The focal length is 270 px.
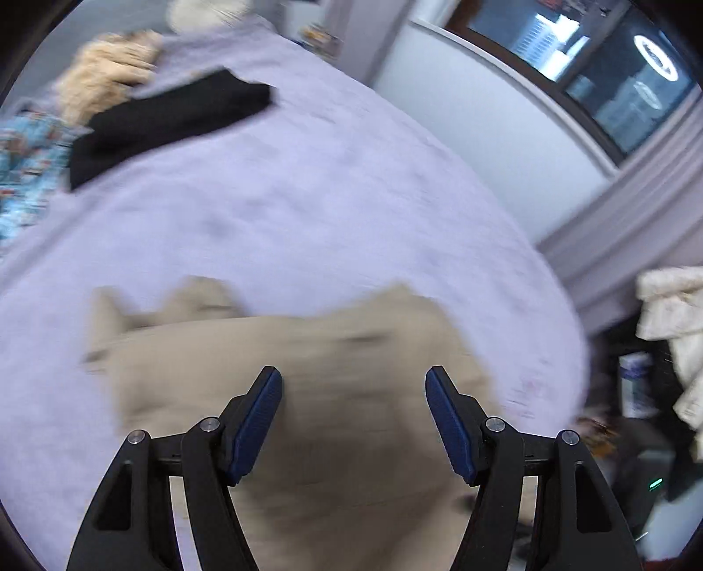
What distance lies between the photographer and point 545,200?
0.830 metres

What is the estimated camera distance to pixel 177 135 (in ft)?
1.211

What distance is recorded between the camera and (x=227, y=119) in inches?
16.64

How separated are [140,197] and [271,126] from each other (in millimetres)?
298

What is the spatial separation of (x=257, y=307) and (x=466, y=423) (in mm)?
272

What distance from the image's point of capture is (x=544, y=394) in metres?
0.369

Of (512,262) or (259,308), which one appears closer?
(259,308)

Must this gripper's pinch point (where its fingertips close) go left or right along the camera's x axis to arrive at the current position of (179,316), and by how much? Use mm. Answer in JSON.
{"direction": "left", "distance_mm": 175}

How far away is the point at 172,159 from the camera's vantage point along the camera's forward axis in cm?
35.3

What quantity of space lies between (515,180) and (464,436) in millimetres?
1172

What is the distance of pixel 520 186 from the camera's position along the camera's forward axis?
0.896m

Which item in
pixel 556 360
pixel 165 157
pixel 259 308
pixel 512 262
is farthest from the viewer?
pixel 512 262

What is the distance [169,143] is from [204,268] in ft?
1.005

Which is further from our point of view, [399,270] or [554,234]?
[554,234]

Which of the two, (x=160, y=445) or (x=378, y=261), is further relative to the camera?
(x=378, y=261)

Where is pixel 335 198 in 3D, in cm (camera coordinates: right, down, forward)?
(-2.9, -15.8, 40.6)

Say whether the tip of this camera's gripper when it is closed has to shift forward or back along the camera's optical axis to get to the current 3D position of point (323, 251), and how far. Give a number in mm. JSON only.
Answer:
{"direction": "forward", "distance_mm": 227}

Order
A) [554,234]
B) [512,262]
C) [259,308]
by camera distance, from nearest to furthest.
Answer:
[259,308] → [512,262] → [554,234]

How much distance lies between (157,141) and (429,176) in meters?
0.562

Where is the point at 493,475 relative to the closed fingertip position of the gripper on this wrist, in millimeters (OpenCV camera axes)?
(36, 11, -78)

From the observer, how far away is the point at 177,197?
327 mm

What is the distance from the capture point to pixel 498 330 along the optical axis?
393 mm

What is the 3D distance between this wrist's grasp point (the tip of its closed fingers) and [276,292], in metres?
0.213

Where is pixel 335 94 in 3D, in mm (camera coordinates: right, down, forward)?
(-48, -564, 590)

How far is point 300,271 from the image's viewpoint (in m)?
0.337

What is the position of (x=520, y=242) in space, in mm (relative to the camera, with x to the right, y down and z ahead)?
(386, -132, 535)

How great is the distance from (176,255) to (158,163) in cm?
21.5
